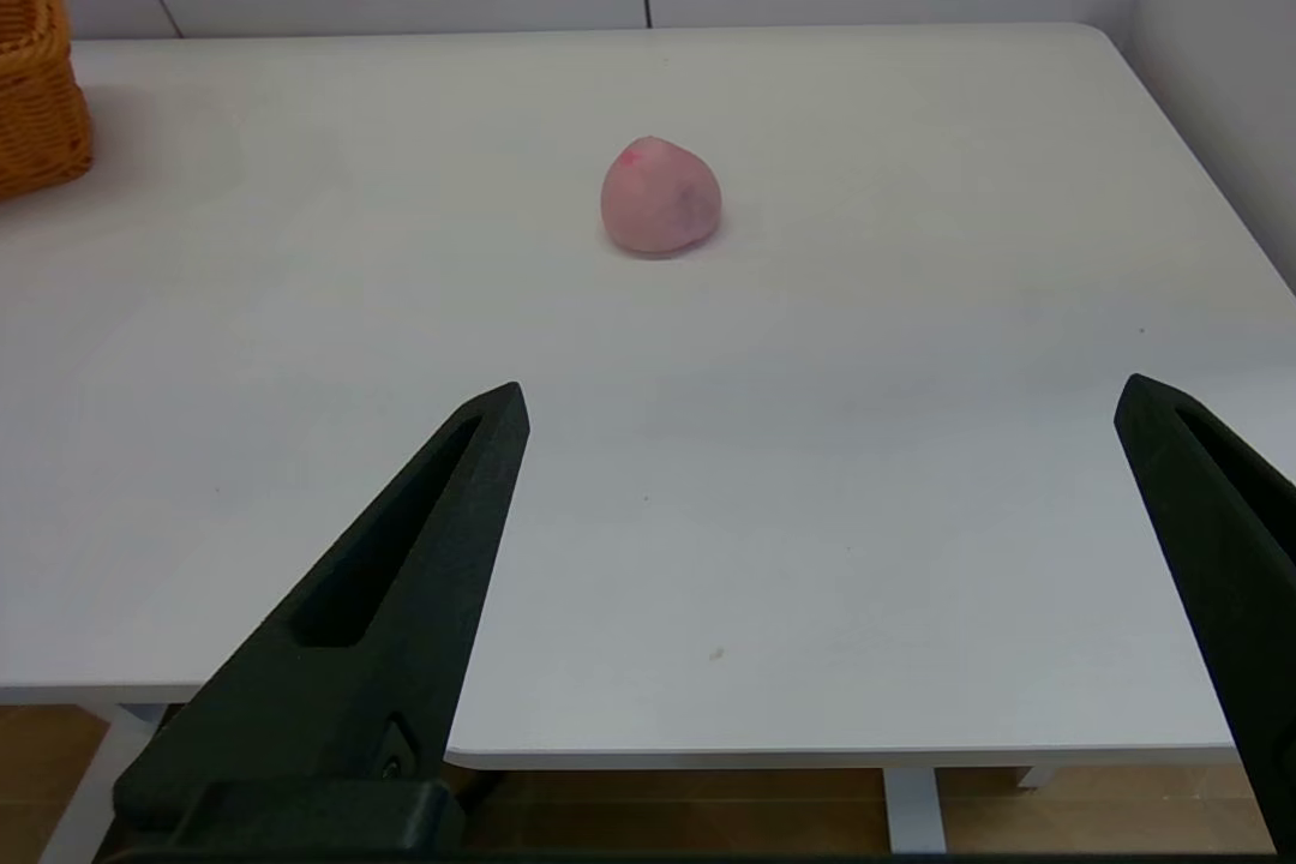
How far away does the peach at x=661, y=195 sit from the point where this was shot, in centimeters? Looks like 40.3cm.
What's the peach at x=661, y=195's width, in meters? 0.065m
